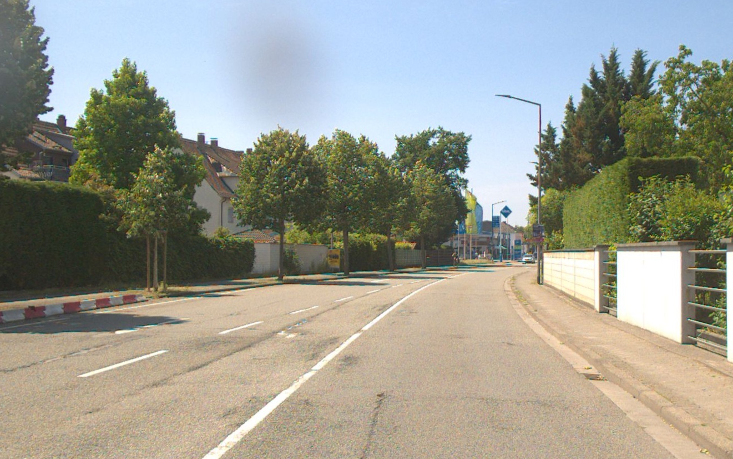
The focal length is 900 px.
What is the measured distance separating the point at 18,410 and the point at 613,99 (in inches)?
2220

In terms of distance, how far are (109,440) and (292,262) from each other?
159 feet

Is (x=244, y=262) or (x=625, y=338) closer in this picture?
(x=625, y=338)

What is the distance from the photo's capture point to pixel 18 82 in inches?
824

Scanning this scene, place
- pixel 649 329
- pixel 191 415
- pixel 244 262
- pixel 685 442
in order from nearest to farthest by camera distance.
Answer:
pixel 685 442 < pixel 191 415 < pixel 649 329 < pixel 244 262

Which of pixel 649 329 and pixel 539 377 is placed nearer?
pixel 539 377

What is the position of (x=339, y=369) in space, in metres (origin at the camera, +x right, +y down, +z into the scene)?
(-0.35, 1.75, 11.85)

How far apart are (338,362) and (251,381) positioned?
200cm

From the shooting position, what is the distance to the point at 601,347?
45.3 ft

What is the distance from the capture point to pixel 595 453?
6822mm

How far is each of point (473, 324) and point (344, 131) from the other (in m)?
38.6

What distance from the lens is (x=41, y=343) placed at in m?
15.5

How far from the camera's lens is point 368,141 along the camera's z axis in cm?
5741

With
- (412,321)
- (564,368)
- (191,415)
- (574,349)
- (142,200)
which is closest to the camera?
(191,415)

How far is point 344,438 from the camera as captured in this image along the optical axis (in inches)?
297

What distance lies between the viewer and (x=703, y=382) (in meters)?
10.1

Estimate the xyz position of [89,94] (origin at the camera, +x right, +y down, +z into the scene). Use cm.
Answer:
(-1238, -574, 4156)

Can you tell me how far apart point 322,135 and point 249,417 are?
4927cm

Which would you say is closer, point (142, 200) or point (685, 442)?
point (685, 442)

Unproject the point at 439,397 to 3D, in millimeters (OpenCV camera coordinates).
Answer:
(776, 1710, 9502)

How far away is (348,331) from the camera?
1754cm

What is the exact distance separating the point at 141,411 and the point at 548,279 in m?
32.7

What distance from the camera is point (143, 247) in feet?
129
